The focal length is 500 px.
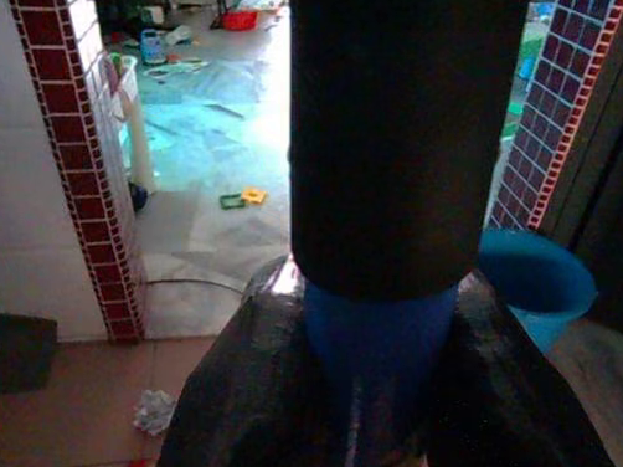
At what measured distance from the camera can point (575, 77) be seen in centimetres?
97.0

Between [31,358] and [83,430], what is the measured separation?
19.9 cm

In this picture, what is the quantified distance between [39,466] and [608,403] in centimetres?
109.1

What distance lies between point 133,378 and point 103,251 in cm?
26.8

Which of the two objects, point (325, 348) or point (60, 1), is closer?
point (325, 348)

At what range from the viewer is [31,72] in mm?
752

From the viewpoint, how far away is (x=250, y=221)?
145.2 centimetres

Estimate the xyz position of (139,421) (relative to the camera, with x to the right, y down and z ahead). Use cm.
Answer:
(-31.8, 34.8, 91.8)

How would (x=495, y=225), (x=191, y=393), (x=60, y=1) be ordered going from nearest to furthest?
(x=191, y=393), (x=60, y=1), (x=495, y=225)

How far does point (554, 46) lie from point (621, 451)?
807 millimetres

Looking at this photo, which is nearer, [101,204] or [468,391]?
[468,391]

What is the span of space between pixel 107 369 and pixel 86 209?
34.7 centimetres

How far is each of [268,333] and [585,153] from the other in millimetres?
1120

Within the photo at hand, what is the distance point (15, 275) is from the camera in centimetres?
96.5

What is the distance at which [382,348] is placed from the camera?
0.061 metres

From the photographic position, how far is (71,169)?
2.773ft

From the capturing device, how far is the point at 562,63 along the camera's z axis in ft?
3.294

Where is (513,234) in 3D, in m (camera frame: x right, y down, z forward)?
(0.430, 0.002, 1.061)

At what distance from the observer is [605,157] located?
1.021m

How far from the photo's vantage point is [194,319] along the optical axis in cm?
114.5

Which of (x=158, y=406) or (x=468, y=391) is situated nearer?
(x=468, y=391)

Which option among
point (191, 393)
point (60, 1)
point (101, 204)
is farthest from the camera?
point (101, 204)

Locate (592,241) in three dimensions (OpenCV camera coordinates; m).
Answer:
(0.630, 0.019, 1.106)
